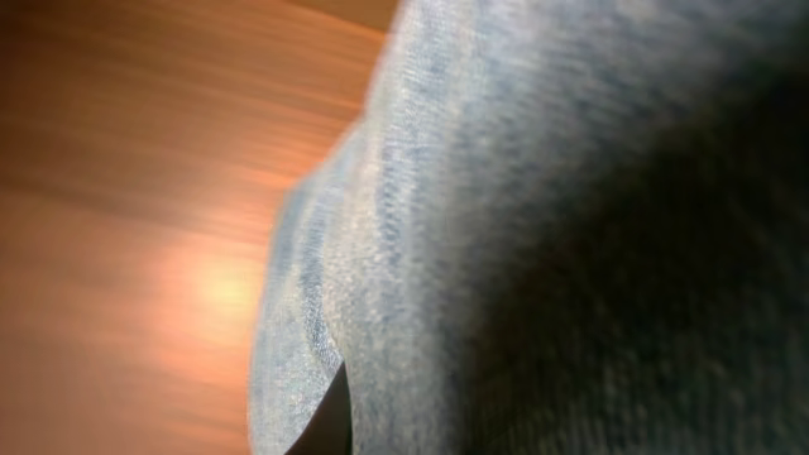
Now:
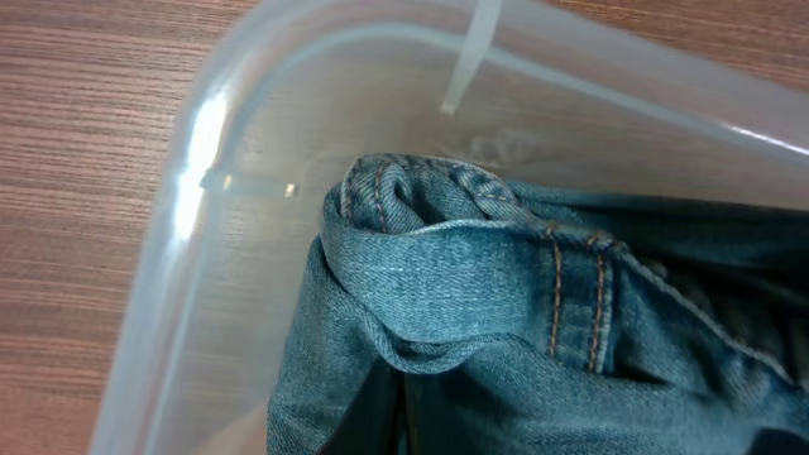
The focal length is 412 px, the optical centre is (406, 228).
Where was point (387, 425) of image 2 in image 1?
on the gripper
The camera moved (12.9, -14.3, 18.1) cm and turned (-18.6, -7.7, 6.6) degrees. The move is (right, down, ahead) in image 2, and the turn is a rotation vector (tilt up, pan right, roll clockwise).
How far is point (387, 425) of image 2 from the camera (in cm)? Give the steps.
In image 1: it moves with the camera, so can't triangulate
Depth by eye ~ 6.7 cm
